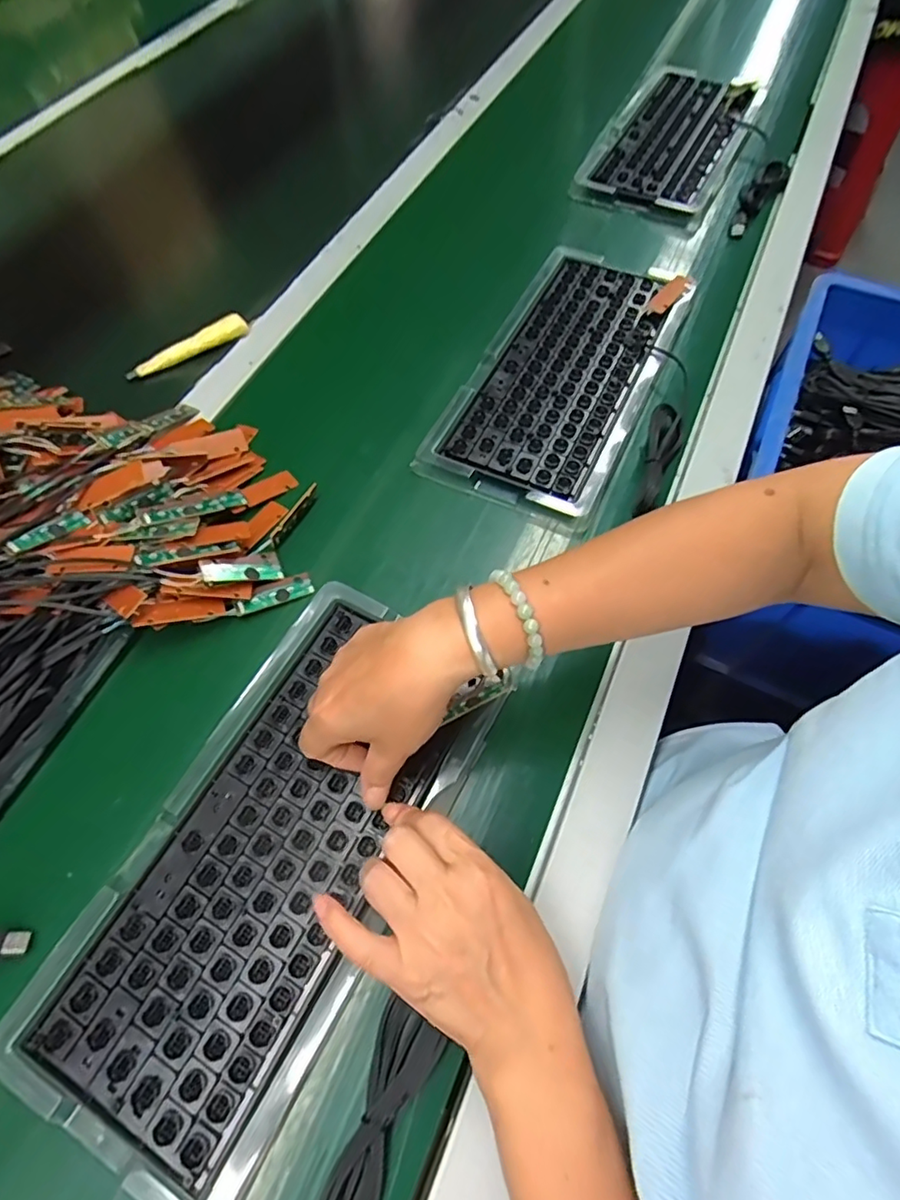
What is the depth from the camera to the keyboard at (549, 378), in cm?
53.2
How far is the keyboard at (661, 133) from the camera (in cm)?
72.2
